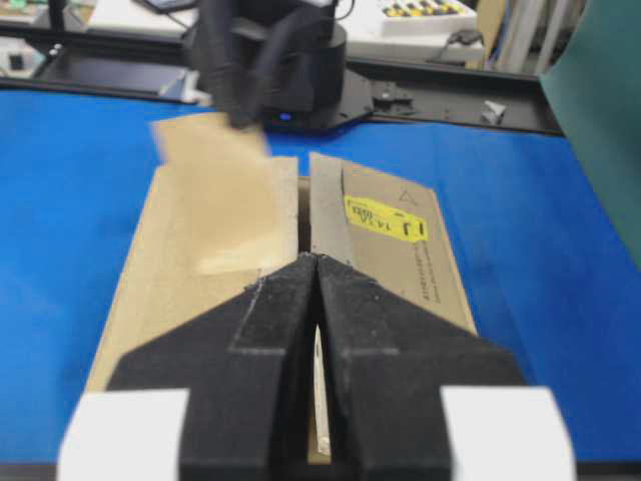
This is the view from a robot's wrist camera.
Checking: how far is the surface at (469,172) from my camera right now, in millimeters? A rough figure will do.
About 723mm.
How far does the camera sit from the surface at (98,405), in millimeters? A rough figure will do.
About 82mm.
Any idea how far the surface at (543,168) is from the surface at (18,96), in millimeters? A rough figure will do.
About 611mm.
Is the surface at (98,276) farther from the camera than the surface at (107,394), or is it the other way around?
The surface at (98,276).
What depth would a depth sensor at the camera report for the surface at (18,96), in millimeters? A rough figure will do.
About 752mm.
